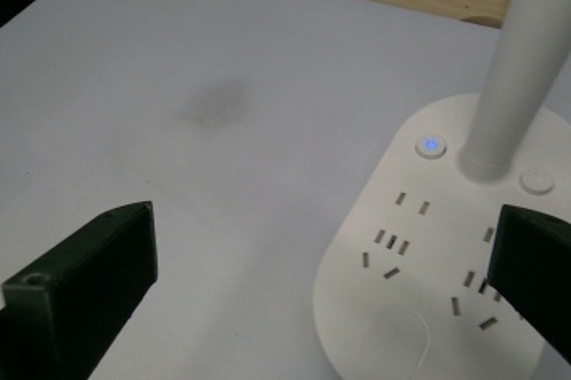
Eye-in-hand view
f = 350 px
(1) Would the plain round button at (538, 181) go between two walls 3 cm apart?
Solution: Yes
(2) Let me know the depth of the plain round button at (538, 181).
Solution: Approx. 164 mm
